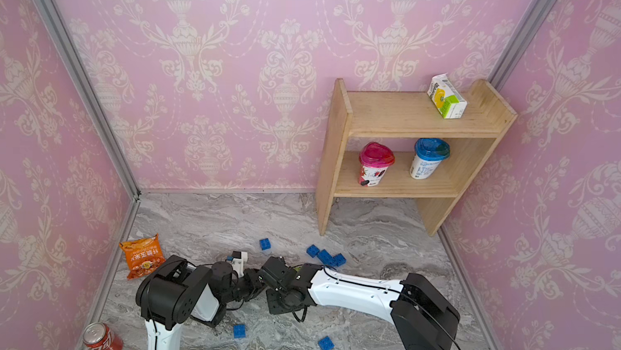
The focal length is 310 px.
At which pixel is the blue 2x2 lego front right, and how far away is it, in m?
(325, 344), 0.838 m
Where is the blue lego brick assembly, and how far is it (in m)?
(338, 259), 1.008 m
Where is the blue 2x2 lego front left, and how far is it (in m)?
(240, 331), 0.862 m
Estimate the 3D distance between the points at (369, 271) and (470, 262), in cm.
36.3
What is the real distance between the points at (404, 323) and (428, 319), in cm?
7.2
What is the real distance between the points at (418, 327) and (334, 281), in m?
0.167
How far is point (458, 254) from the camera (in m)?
1.100
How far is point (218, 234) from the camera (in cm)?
109.7
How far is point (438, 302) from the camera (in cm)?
50.7
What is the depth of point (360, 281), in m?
0.562
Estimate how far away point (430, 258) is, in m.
1.035
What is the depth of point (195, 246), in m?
1.063
